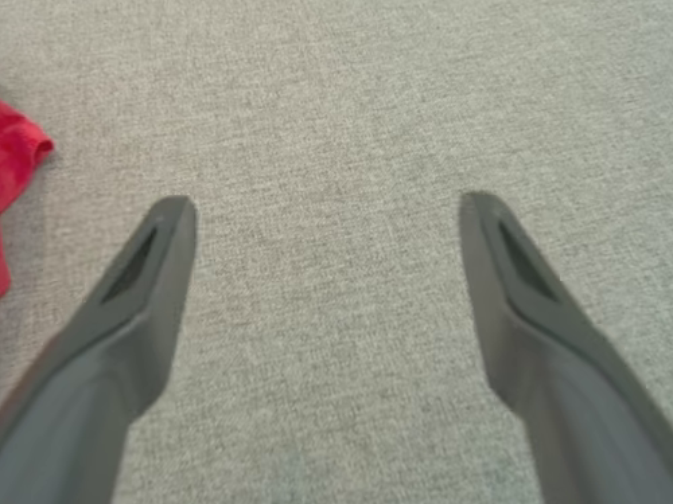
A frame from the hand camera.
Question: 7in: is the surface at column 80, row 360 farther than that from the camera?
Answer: no

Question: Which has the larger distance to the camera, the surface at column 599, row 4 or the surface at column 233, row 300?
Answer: surface at column 599, row 4

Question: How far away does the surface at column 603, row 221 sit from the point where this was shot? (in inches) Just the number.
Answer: 7.8

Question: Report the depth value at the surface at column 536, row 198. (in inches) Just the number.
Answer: 7.9

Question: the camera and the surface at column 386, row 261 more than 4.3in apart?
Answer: yes

